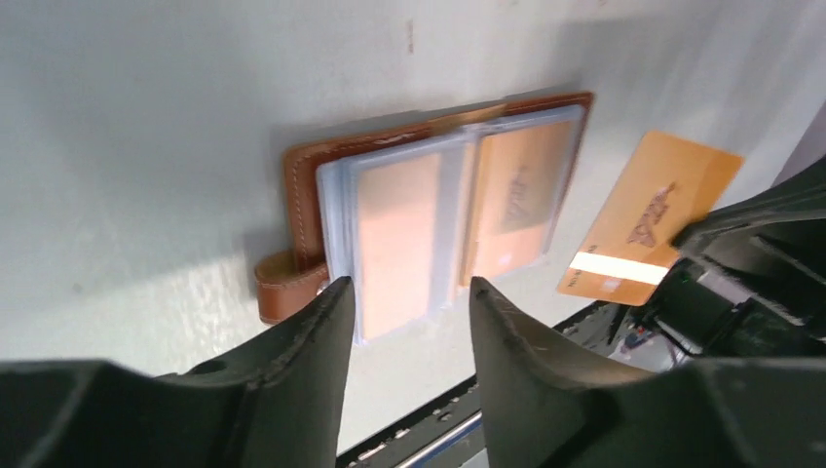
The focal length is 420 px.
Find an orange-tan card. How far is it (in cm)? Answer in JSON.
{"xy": [678, 175], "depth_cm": 18.2}
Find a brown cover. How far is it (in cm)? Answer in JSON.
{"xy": [290, 273], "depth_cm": 15.2}
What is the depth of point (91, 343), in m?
0.13
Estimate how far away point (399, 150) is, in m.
0.15
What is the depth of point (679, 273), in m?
0.48
